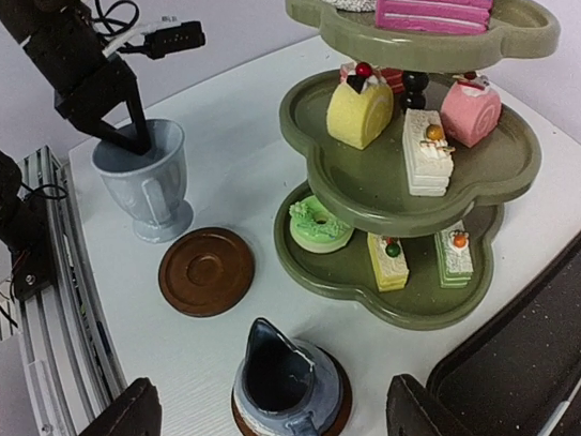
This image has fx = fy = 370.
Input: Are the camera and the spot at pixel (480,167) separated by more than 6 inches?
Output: Yes.
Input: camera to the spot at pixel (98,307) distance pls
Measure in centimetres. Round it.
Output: The spot at pixel (98,307) is at a depth of 39 centimetres.
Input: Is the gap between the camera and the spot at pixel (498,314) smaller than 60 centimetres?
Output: Yes.
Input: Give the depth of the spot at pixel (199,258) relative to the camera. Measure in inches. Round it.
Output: In camera coordinates, the spot at pixel (199,258) has a depth of 16 inches.
